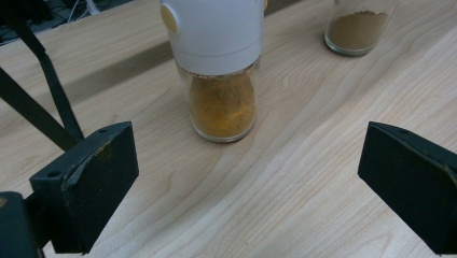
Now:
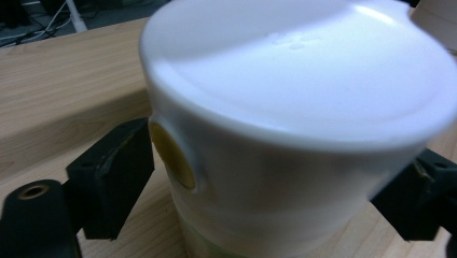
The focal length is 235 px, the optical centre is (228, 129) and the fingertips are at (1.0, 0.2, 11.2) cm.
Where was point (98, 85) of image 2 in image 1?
[126, 46]
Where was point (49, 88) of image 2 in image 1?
[93, 52]
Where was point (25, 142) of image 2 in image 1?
[86, 83]
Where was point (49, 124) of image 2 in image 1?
[98, 72]
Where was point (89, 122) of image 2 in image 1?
[124, 68]
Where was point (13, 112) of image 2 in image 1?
[74, 67]
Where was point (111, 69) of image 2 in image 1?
[134, 35]
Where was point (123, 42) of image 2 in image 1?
[141, 13]
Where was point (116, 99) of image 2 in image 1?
[140, 53]
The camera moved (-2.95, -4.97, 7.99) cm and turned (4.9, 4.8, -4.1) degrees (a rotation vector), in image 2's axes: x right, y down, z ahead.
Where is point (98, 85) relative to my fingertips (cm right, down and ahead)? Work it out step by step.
Same point in image 1: (126, 46)
Lens distortion: small
Corrected for the turn = (126, 46) rotated by (-4.9, -4.8, 4.1) degrees = (111, 57)
Parallax in y = 57 − 85 = -28 px
Pixels from centre = 57 − 129 = -72 px
Depth = (focal length × move down − pixels from centre × move ahead) / parallax = (235 × (-4.97) − (-72) × 7.99) / (-28) = (-1167.95 − (-575.28)) / (-28) = -592.67 / (-28) = 21.2 cm
Right of the camera ≈ -11.9 cm
Down from the camera ≈ -4.0 cm
Offset = (right, down, depth) − fingertips = (-11.9, -4.0, 21.2) − (1.0, 0.2, 11.2) = (-12.9, -4.2, 10.0) cm
Between the fingers? no
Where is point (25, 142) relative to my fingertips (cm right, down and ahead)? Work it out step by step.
Same point in image 1: (86, 83)
Lens distortion: small
Corrected for the turn = (86, 83) rotated by (-4.9, -4.8, 4.1) degrees = (63, 90)
Parallax in y = 90 − 142 = -52 px
Pixels from centre = 90 − 129 = -39 px
Depth = (focal length × move down − pixels from centre × move ahead) / parallax = (235 × (-4.97) − (-39) × 7.99) / (-52) = (-1167.95 − (-311.61)) / (-52) = -856.34 / (-52) = 16.5 cm
Right of the camera ≈ -14.5 cm
Down from the camera ≈ 0.9 cm
Offset = (right, down, depth) − fingertips = (-14.5, 0.9, 16.5) − (1.0, 0.2, 11.2) = (-15.5, 0.7, 5.3) cm
Between the fingers? no
